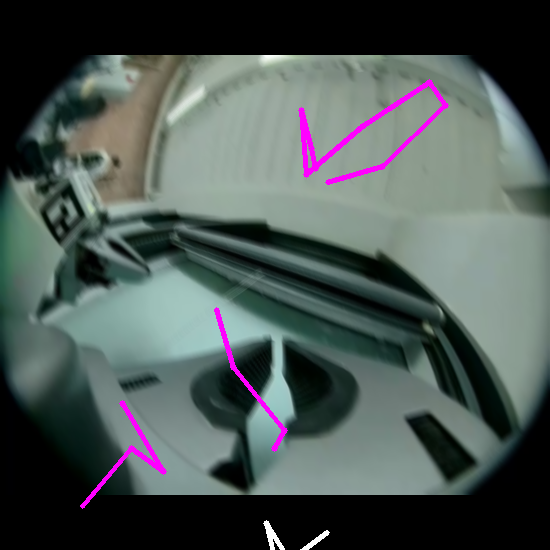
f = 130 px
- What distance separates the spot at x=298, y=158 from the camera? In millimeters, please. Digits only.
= 981
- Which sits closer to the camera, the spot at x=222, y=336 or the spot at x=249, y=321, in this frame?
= spot at x=222, y=336
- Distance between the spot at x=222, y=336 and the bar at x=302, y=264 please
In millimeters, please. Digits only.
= 189
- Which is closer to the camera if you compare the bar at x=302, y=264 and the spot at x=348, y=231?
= bar at x=302, y=264
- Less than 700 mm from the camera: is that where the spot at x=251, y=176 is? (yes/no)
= No.
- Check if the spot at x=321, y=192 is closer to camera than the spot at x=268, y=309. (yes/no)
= No.
